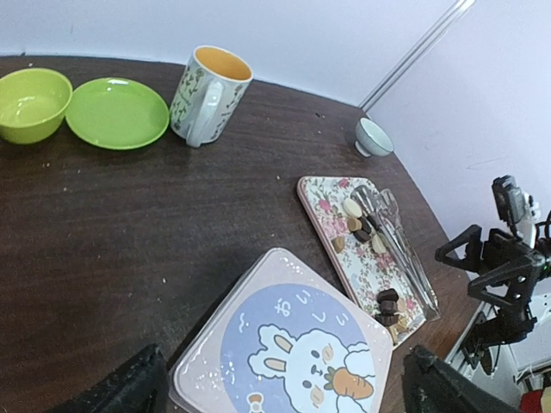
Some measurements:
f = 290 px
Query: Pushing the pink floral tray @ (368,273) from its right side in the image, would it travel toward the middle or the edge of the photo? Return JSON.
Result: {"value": "the middle"}
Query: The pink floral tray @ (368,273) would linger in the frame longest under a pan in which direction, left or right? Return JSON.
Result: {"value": "right"}
